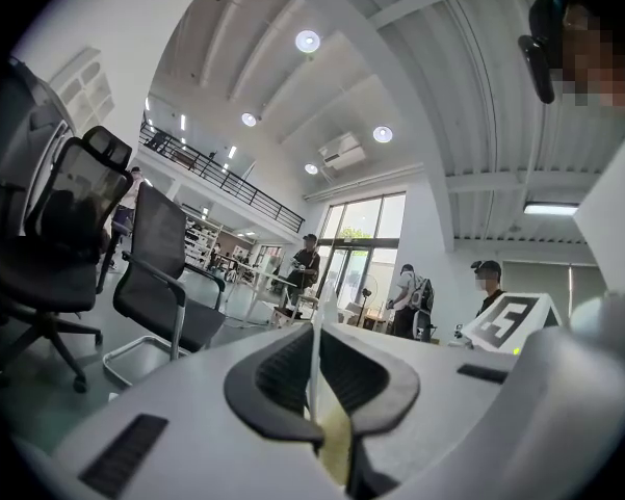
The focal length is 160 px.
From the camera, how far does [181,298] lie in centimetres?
46.4

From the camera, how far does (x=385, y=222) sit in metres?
4.70

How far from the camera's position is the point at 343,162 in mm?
5069

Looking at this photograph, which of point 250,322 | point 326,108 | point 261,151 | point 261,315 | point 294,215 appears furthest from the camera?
point 294,215

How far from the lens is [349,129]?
4.16 metres

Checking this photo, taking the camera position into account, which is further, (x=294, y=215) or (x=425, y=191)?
(x=294, y=215)

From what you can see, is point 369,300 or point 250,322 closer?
point 250,322

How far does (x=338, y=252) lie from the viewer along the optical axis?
5617 millimetres

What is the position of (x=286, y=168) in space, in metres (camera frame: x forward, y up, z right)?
(6.269, 3.499, -1.124)

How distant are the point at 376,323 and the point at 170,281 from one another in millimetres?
3826

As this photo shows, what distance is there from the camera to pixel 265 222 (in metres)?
6.06

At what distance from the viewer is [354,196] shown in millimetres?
5685

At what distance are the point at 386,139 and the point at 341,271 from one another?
13.875 feet

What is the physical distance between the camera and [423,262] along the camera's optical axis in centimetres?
325.6

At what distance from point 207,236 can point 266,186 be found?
9.811 ft

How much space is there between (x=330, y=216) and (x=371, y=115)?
4.03m

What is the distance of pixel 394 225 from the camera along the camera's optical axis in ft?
14.58

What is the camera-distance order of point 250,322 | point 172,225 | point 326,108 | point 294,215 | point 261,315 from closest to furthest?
1. point 172,225
2. point 250,322
3. point 261,315
4. point 326,108
5. point 294,215

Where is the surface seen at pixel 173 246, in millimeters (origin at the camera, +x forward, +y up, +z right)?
(777, 16, -850)

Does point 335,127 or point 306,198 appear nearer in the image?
point 335,127

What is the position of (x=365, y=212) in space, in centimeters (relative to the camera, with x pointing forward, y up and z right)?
(540.6, 135.2, 191.1)

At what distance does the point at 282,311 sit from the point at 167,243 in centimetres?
138.4

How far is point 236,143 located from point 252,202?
2299mm
